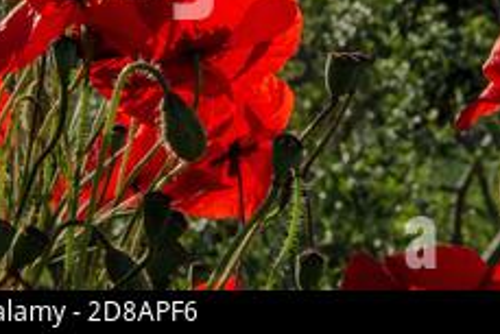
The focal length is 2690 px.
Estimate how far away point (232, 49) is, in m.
0.744
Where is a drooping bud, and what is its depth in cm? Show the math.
Location: (184, 129)
Edges: (169, 94), (195, 160)
Size in pixels = √((195 - 169)² + (160 - 94)²) = 71 px
Physical size ≈ 1.8 cm
Distance from the camera = focal length · physical size / size in pixels = 2690 · 1.8 / 71 = 68.2 cm
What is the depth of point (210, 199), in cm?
84.2
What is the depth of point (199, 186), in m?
0.819
